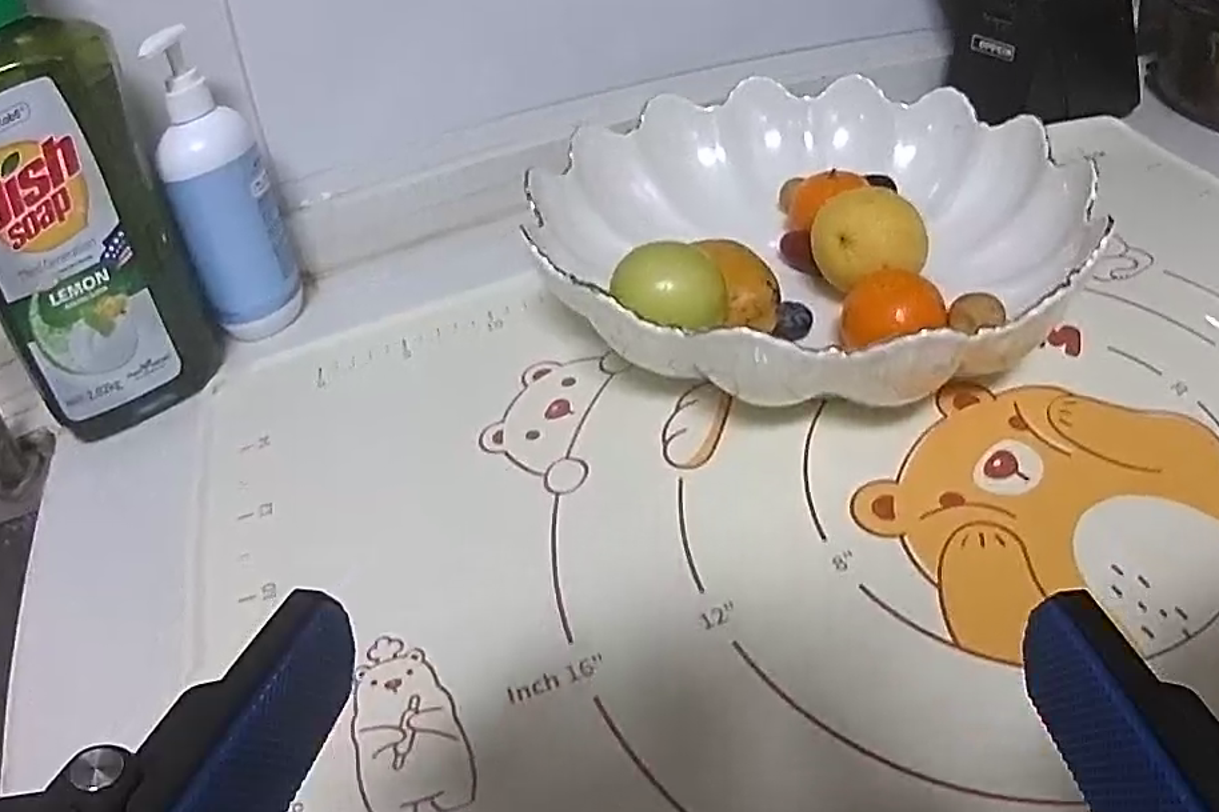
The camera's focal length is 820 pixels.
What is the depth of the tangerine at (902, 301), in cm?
35.7
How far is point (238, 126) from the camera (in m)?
0.382
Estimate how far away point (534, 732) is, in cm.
23.9
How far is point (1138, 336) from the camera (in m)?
0.373
